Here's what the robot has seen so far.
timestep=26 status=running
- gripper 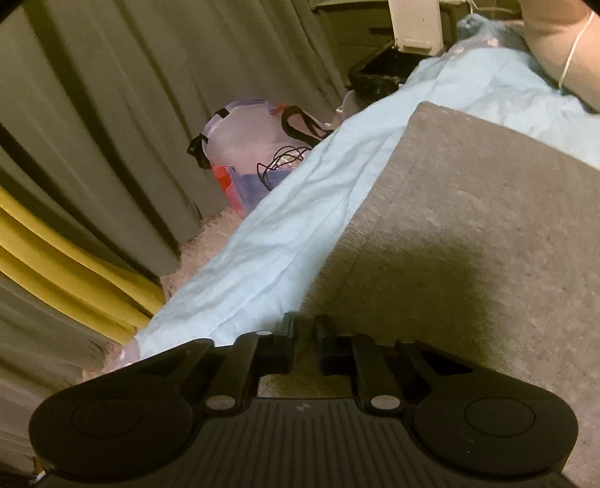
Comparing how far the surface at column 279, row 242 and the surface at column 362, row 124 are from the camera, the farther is the surface at column 362, row 124.
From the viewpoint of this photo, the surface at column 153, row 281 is 0.780 m away.
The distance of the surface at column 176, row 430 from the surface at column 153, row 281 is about 0.858 m.
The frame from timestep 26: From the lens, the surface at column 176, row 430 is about 0.045 m away.
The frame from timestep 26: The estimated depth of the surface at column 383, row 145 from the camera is 0.147 m.
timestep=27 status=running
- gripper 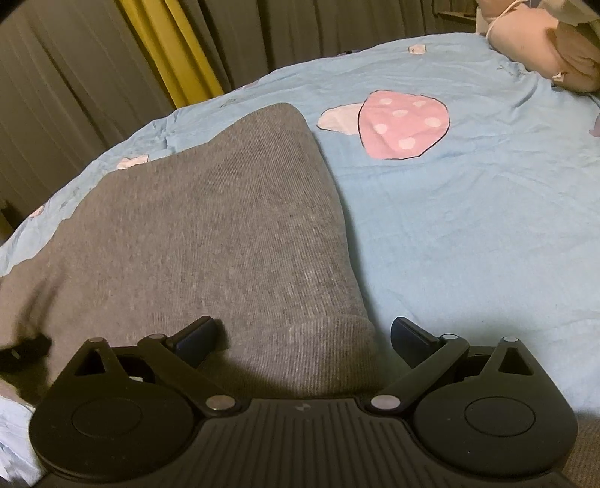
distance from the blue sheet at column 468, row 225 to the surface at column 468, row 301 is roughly 0.057 m
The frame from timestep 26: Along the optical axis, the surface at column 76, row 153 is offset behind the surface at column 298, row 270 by 0.313 m.
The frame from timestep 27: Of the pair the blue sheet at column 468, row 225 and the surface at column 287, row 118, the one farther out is the surface at column 287, row 118.
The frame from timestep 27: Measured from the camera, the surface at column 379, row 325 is 0.153 m away.
